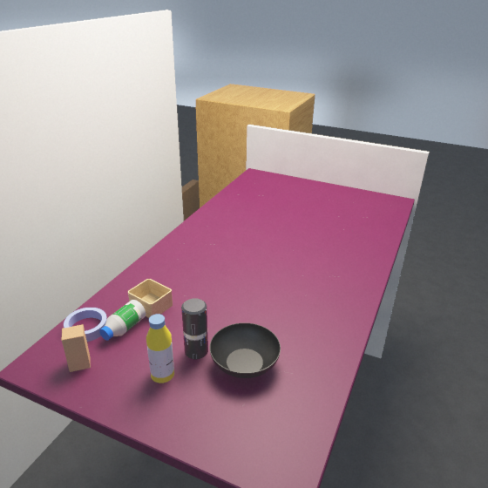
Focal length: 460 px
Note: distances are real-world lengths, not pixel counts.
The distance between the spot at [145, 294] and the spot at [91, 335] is 19.3 cm.
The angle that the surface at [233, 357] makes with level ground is 1 deg.
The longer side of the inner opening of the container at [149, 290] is 8.0 cm.
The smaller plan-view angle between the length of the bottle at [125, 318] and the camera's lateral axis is 58 deg.
